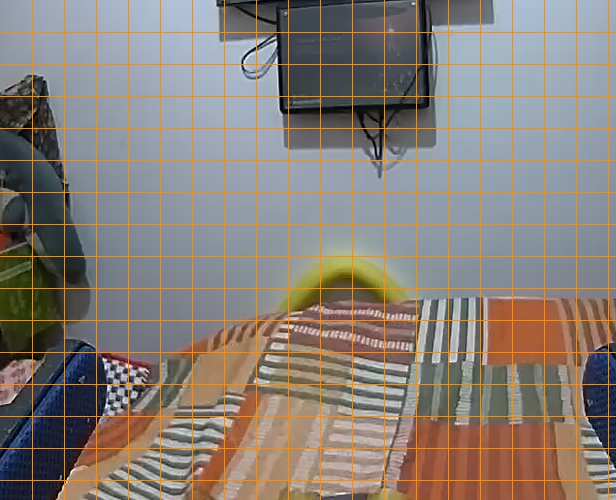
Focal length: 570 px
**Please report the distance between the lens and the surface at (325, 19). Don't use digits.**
one hundred thirty-eight centimetres

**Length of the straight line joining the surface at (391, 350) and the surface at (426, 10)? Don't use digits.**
ninety-four centimetres

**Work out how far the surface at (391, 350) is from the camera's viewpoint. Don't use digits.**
eighty centimetres

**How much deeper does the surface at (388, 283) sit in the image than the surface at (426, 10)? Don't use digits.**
twenty-three centimetres

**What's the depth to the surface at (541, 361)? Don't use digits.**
seventy-four centimetres

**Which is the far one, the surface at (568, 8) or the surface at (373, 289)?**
the surface at (373, 289)

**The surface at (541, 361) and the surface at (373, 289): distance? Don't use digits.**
eighty-five centimetres

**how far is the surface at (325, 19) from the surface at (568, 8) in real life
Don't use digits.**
sixty-five centimetres

